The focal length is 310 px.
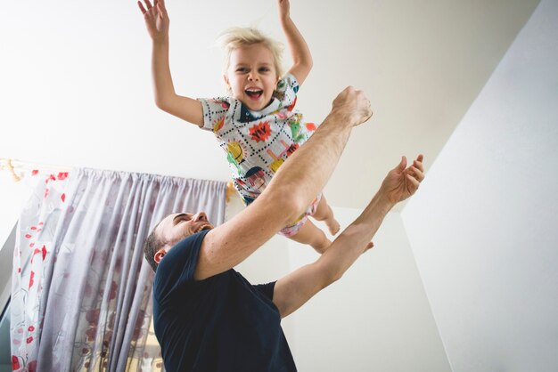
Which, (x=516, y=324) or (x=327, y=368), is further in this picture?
(x=327, y=368)

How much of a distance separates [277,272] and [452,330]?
1.10 meters

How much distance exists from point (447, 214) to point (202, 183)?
5.41 ft

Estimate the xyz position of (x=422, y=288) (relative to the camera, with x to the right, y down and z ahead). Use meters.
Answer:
(1.00, 0.72, 2.18)

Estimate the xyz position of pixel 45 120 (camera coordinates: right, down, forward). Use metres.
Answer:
(-1.41, -0.40, 1.89)

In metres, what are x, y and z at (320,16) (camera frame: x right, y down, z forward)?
(0.19, -0.79, 1.45)

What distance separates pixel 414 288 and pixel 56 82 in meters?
2.54

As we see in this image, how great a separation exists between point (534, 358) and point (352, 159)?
134cm

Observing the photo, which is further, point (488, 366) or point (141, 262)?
point (141, 262)

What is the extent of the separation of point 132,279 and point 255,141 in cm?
121

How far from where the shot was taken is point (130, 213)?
205 cm

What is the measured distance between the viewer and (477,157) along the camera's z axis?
1.73 meters

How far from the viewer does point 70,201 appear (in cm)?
203

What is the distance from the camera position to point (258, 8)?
143cm

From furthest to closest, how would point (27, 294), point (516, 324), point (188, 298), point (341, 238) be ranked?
point (27, 294) → point (516, 324) → point (341, 238) → point (188, 298)

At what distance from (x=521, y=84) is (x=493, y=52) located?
0.25 m

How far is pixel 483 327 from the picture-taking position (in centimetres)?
157

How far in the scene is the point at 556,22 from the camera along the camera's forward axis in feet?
4.33

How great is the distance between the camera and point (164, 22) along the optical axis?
36.8 inches

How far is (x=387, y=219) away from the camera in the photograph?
2.53 m

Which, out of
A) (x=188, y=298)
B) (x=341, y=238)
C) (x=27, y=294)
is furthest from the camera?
(x=27, y=294)

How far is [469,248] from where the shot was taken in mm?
1714

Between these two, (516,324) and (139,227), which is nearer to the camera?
(516,324)
